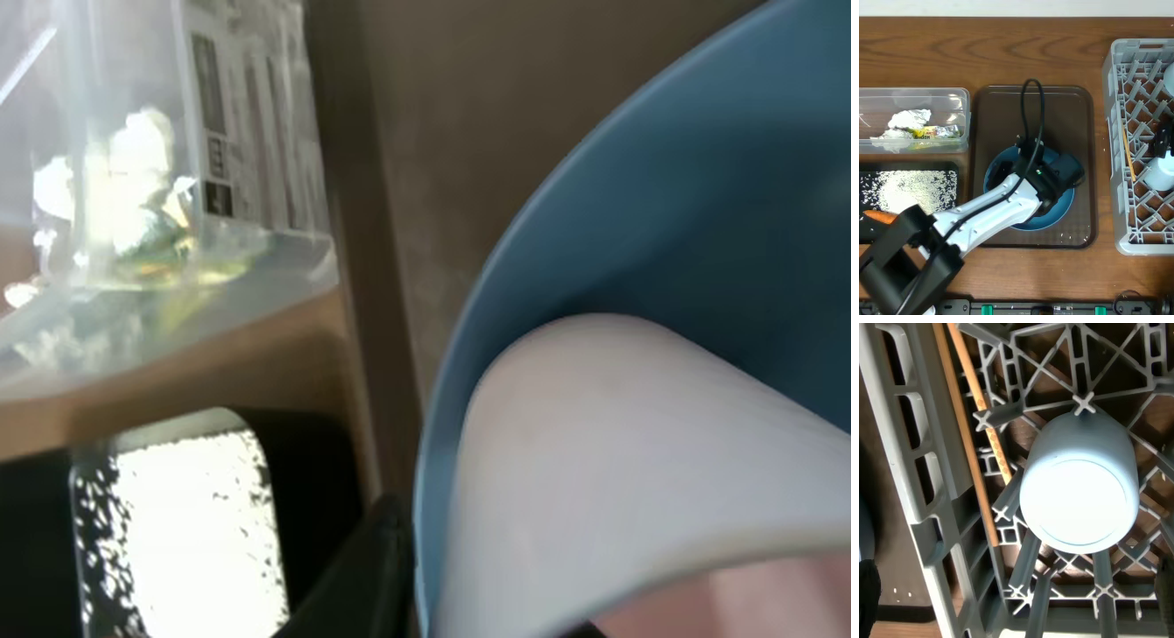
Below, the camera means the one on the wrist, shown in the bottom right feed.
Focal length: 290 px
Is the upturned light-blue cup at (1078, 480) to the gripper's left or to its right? right
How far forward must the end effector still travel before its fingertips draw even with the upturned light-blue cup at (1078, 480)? 1.8 in
